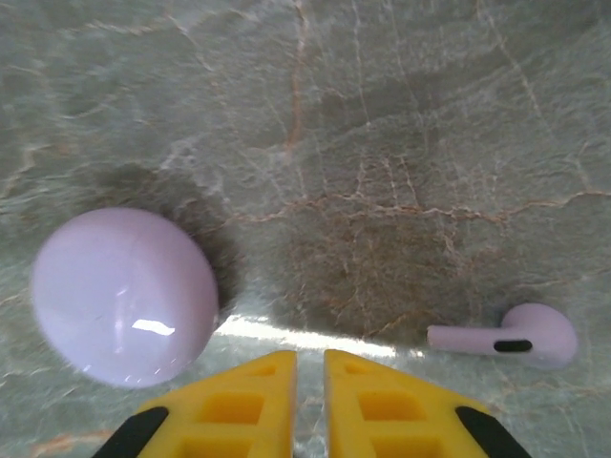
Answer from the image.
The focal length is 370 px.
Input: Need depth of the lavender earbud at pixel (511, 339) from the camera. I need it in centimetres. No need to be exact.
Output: Looks like 8 centimetres.
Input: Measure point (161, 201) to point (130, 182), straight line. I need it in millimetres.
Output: I get 10 millimetres.
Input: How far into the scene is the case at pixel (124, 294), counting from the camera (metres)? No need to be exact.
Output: That's 0.09 metres.
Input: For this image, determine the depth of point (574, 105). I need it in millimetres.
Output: 81 millimetres.
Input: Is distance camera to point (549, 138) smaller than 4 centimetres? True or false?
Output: false
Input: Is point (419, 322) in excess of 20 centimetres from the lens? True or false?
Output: false
